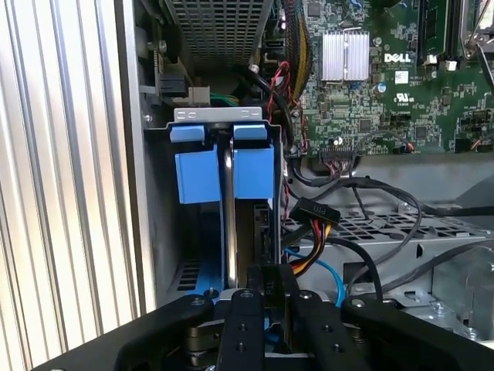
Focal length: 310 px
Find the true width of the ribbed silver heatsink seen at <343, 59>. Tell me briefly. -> It's about 4.6 cm across.
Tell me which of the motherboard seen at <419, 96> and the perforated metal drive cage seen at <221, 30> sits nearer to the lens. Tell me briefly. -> The perforated metal drive cage is nearer.
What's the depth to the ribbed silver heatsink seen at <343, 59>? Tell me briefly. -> Roughly 28.2 cm from the viewpoint.
